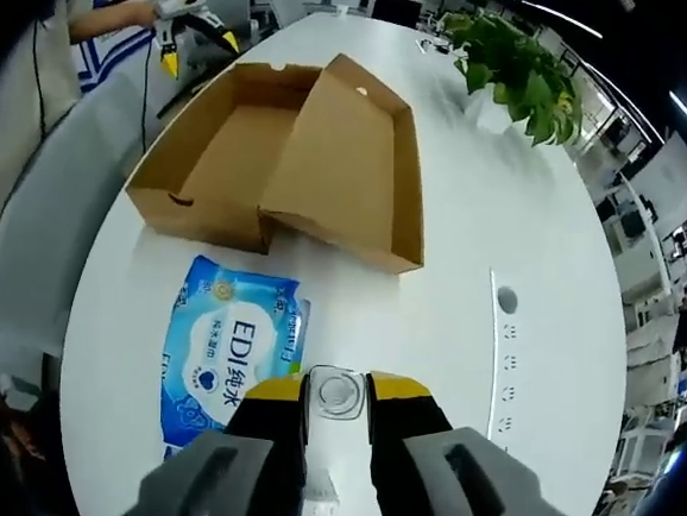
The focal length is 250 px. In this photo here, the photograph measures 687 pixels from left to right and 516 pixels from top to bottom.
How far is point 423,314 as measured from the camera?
0.861ft

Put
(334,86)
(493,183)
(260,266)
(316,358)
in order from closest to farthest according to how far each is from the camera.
(316,358)
(260,266)
(334,86)
(493,183)

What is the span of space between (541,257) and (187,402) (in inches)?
20.65

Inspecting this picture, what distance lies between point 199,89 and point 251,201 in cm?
214.3

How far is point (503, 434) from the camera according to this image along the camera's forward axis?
0.683 feet

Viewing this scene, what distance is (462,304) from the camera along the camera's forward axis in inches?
10.81

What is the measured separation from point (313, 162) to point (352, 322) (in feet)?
0.541

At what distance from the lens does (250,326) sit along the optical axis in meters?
0.194

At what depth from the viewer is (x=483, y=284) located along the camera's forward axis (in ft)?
0.957

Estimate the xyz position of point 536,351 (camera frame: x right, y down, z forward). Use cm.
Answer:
(27.9, 13.1, 26.2)

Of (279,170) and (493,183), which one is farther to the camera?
(493,183)

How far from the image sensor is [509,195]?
0.384 meters

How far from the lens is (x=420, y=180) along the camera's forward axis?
0.279m

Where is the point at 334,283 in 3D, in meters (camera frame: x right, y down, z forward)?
(-0.009, 0.027, 0.262)

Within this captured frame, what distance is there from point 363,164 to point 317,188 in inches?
3.41

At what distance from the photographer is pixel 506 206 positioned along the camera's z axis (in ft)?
1.209

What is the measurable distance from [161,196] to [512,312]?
430 mm

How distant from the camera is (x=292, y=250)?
0.270 metres

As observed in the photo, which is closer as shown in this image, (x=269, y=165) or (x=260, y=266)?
(x=260, y=266)

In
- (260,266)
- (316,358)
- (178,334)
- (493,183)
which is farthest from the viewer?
(493,183)

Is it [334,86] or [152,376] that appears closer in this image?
[152,376]

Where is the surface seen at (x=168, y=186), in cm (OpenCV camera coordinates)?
(-21.5, -9.1, 24.5)

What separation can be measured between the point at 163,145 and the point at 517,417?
0.551 m
